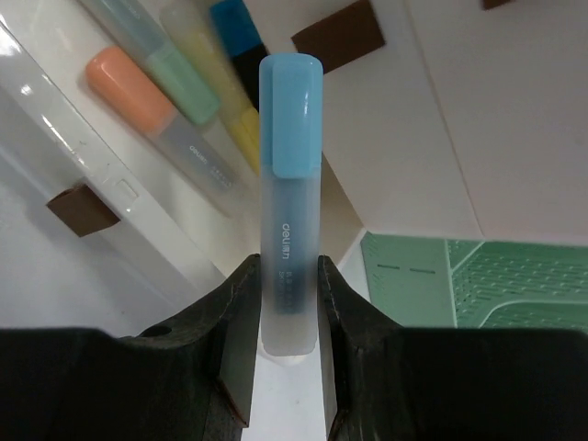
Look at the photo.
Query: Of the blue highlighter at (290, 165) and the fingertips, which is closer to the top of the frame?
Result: The blue highlighter at (290, 165).
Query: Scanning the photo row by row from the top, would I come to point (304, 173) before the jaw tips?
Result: Yes.
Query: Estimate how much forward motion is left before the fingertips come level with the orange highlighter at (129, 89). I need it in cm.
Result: 8.8
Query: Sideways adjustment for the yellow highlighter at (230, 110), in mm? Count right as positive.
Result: -41
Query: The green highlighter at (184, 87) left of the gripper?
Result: Yes.
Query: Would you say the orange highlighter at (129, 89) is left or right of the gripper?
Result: left
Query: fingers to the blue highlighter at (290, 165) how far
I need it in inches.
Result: 1.7
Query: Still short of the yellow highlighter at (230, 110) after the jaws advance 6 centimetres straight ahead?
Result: Yes.
